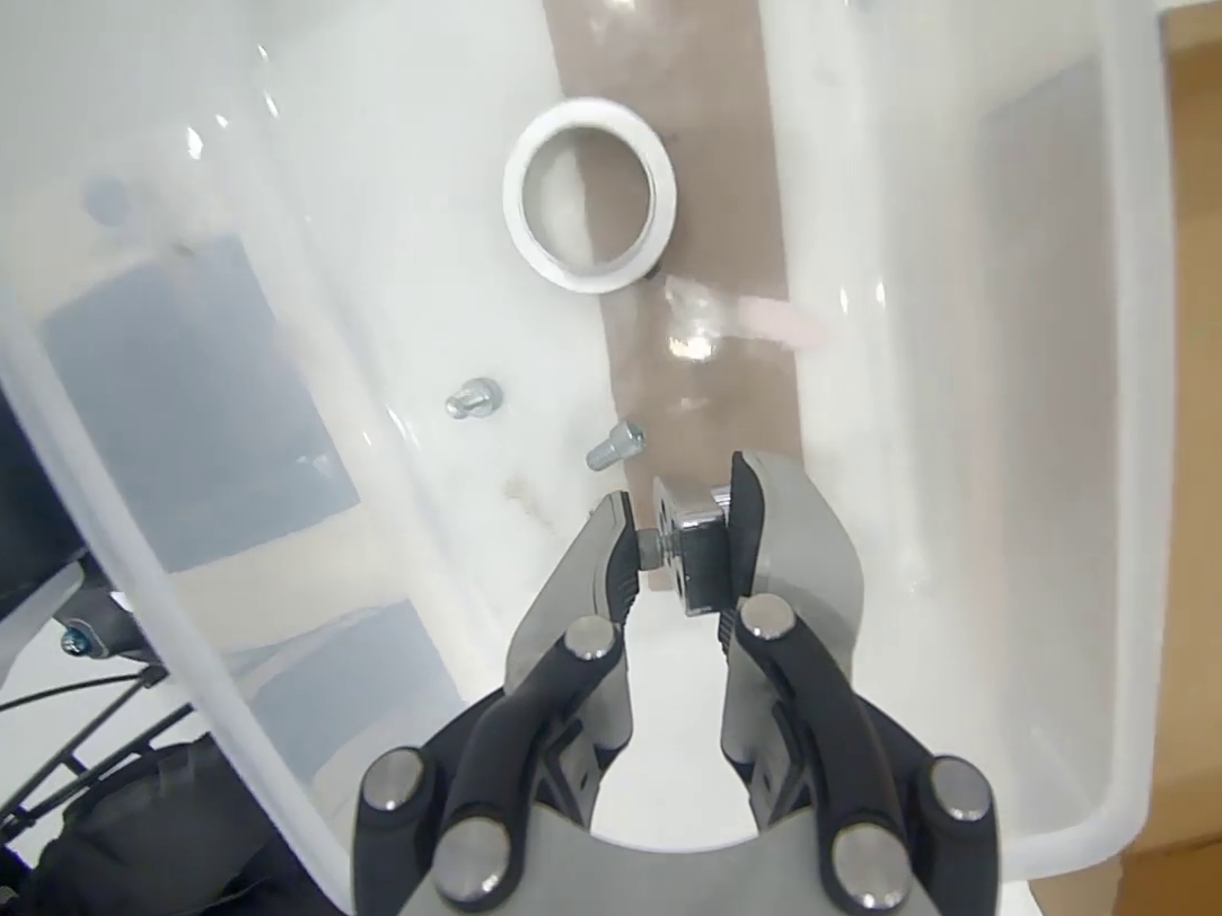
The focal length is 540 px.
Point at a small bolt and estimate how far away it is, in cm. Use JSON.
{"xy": [480, 397], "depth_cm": 18.1}
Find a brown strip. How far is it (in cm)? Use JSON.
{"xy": [679, 54], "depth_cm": 15.0}
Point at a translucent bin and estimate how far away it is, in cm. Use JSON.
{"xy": [213, 166], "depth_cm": 15.8}
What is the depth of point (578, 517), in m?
0.200
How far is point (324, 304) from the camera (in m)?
0.175
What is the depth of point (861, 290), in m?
0.171
